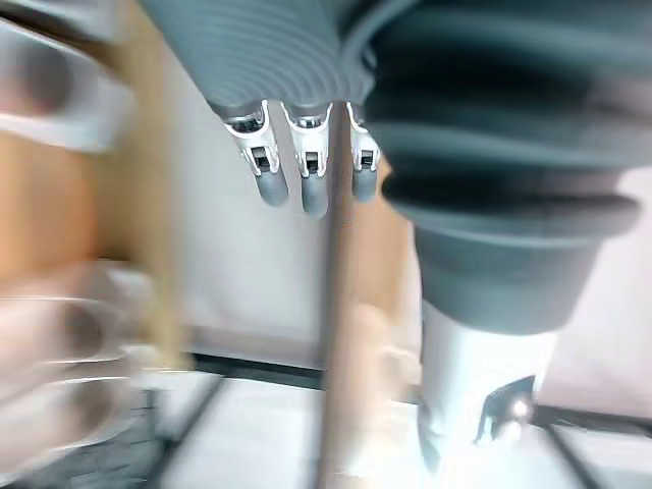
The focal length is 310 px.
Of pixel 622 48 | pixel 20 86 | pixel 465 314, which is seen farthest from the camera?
pixel 20 86

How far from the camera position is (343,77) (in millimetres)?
66

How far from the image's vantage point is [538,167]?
4.6 centimetres

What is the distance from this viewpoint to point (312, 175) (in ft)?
0.482

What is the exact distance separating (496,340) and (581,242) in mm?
25

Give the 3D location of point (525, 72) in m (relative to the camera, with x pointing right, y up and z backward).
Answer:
(0.025, 0.024, -0.041)

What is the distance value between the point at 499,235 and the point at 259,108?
0.256ft

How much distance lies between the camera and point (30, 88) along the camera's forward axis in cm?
28.5

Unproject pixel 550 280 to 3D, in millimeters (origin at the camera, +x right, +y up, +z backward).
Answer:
(37, -5, -53)

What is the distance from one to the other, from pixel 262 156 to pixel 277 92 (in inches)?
2.21

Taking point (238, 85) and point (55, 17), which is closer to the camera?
point (238, 85)

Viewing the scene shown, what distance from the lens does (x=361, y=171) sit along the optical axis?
0.151m

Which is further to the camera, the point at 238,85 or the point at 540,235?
the point at 238,85

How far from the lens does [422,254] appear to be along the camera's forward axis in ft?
0.211

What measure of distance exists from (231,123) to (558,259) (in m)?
0.096

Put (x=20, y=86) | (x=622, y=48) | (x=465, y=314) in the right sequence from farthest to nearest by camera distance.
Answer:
1. (x=20, y=86)
2. (x=465, y=314)
3. (x=622, y=48)

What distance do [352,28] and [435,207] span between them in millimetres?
34

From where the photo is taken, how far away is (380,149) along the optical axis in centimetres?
6.1

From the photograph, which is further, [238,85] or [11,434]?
[11,434]

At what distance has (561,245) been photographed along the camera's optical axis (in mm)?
48

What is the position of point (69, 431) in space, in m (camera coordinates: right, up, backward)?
(-0.304, -0.202, -0.350)

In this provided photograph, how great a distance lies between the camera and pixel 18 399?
298 millimetres
